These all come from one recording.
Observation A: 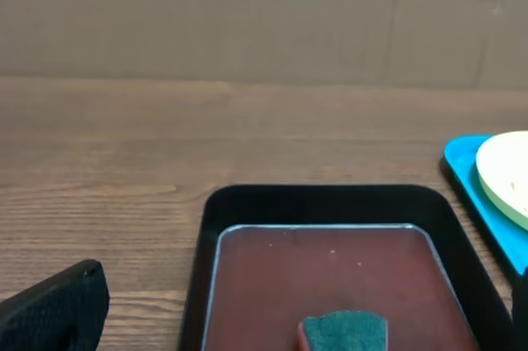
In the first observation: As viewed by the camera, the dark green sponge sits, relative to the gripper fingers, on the right.
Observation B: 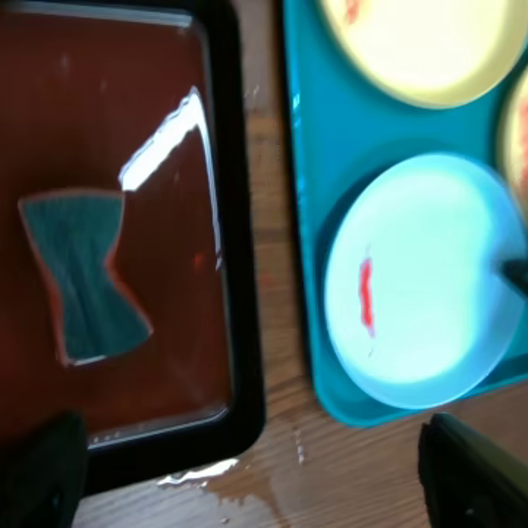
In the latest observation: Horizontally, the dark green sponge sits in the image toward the left.
